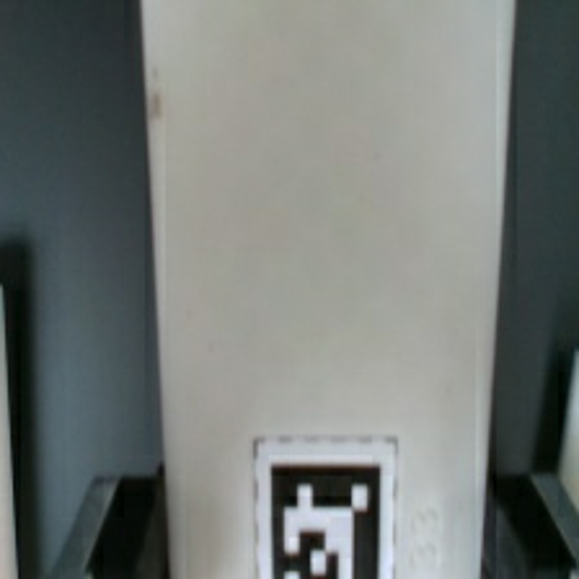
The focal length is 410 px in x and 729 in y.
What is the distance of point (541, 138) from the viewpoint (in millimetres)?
235

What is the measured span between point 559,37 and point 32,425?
1.095 ft

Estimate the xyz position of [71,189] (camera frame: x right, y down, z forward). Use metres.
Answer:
(-0.125, -0.030, 0.231)

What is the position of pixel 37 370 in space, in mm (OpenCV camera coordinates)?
(-154, 29, 246)

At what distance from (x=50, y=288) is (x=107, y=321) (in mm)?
34

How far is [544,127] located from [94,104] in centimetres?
25.3

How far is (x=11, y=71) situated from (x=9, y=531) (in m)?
0.156

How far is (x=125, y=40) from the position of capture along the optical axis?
0.724 feet

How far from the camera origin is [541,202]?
0.790 ft

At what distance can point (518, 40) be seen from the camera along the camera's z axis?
0.227 m

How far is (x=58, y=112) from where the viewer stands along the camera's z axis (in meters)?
0.226

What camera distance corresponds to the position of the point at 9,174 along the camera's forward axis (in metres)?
0.230

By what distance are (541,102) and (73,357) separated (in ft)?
0.933

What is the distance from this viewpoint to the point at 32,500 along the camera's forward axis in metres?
0.258

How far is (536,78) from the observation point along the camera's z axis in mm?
230

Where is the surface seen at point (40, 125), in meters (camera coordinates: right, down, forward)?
(-0.140, -0.050, 0.226)

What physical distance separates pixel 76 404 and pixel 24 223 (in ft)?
0.217

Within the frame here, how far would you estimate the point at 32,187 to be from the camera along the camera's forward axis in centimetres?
23.1
